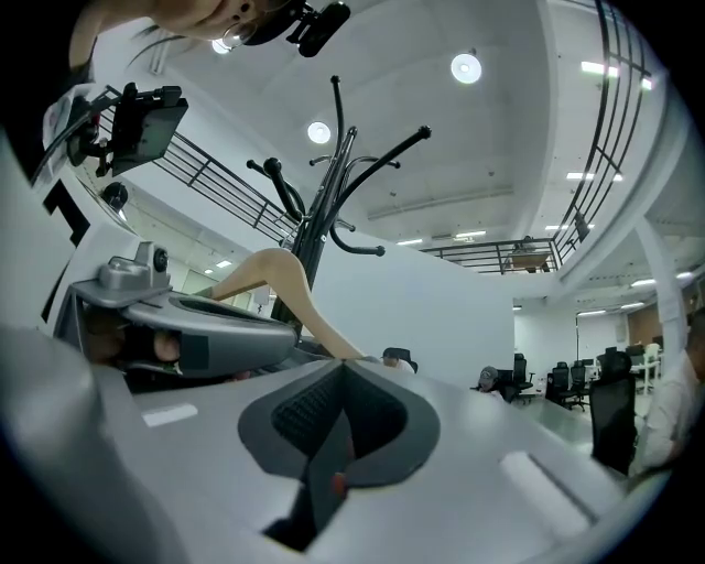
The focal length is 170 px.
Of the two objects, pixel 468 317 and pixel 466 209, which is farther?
pixel 466 209

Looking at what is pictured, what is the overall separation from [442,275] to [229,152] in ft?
15.59

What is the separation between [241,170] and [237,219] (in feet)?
3.76

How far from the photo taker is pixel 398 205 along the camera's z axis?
5085 millimetres

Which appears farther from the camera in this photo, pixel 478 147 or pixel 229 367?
pixel 478 147

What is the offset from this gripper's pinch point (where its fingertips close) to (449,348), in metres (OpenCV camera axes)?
(1.238, 0.817, 1.698)

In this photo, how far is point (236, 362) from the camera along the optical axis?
0.07 m

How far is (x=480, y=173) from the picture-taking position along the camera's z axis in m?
3.25

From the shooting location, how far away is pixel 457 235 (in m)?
5.09

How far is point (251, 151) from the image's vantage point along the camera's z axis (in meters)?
2.96

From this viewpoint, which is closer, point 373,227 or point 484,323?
point 484,323

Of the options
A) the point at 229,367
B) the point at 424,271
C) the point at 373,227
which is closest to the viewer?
the point at 229,367

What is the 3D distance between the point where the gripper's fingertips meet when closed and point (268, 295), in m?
2.96

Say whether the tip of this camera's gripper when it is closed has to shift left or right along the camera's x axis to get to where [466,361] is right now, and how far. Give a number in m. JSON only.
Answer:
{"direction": "right", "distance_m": 1.409}

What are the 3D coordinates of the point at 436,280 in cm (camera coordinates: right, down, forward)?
(124.0, 2.2, 224.9)

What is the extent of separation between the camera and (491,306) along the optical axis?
5.838 feet

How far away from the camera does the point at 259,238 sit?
11.036 ft

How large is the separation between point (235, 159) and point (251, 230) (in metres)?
1.67

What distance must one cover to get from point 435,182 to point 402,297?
3762mm

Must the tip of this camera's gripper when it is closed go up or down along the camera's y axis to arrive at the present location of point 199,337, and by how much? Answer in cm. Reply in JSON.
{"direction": "up", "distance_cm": 2.6}

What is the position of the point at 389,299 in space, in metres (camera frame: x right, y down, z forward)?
(0.564, 0.298, 2.394)

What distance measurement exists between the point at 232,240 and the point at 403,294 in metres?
3.35

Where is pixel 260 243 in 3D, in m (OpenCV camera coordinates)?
(-2.005, -0.773, 3.391)

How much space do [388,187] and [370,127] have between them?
1821 millimetres

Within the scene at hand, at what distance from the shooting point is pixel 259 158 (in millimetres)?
3137

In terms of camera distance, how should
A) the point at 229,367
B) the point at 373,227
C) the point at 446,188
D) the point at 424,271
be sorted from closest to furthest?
the point at 229,367
the point at 424,271
the point at 446,188
the point at 373,227

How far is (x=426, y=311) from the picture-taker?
2115 mm
